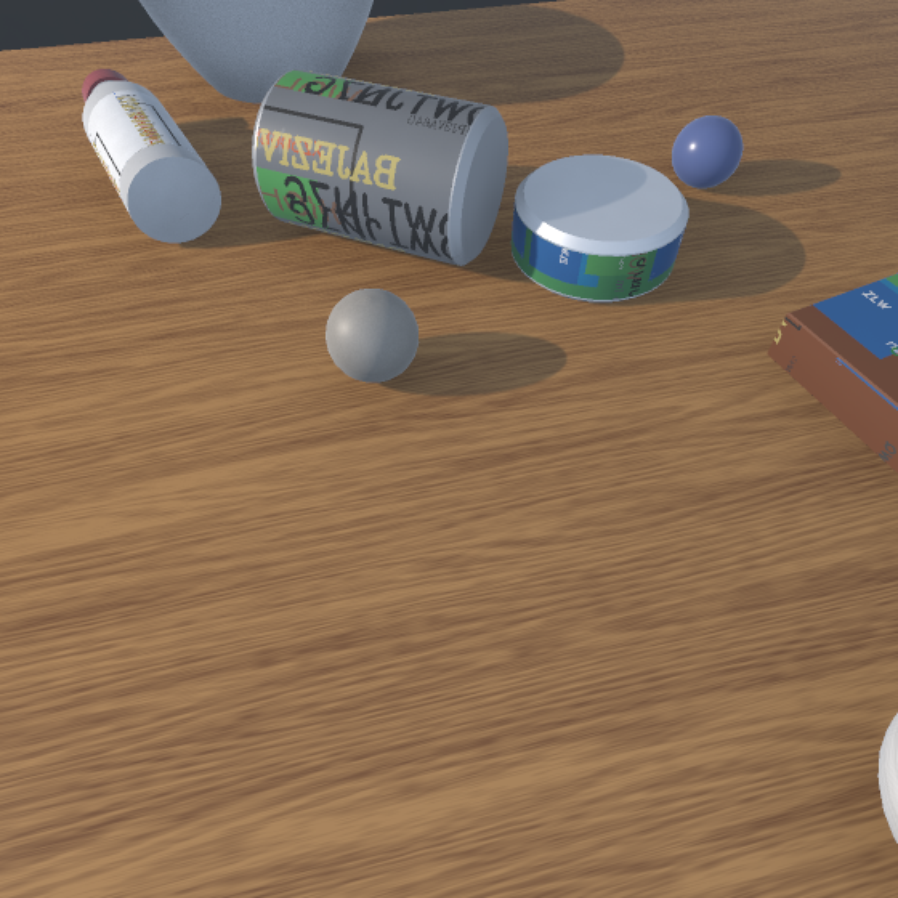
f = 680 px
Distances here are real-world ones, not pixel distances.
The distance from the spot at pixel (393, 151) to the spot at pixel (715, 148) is 18.6 cm.
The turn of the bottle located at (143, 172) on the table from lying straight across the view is 59 deg.
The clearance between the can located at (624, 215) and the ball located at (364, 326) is 7.5 cm.
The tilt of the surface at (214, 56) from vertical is 27 deg.
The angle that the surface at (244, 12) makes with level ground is 75 deg.
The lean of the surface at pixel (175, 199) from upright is 0 deg.
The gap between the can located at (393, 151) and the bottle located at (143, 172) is 2.7 cm.
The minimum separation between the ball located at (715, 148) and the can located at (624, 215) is 3.9 cm.
